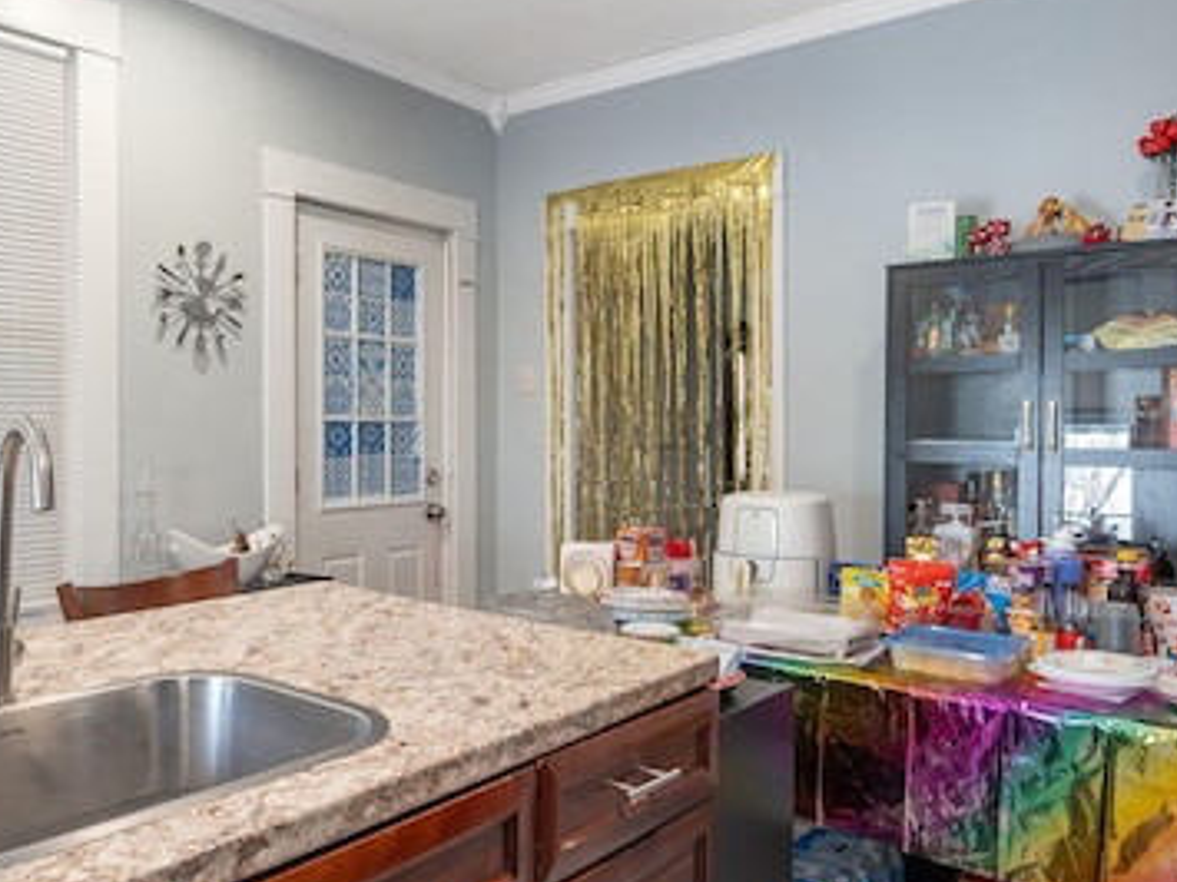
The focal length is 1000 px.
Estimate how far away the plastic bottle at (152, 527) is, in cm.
308.2
